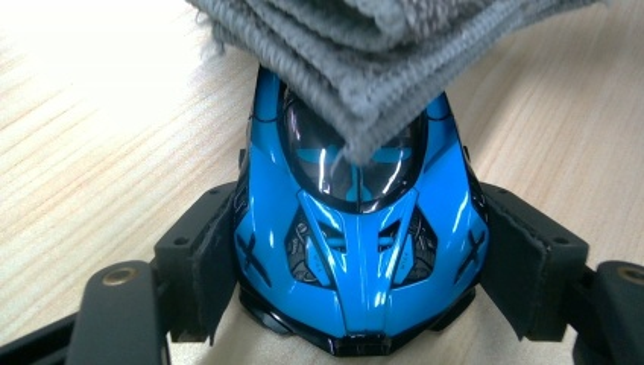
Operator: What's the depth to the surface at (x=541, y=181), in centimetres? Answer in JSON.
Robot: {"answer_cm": 11.9}
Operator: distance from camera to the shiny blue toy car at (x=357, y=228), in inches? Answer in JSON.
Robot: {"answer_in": 3.0}
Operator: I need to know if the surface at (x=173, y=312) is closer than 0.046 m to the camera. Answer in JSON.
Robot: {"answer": false}
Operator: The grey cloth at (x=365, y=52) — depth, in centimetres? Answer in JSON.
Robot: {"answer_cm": 6.4}
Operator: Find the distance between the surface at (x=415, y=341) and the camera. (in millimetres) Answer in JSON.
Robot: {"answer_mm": 91}
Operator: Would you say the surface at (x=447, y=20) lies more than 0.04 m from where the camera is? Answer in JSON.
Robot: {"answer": true}
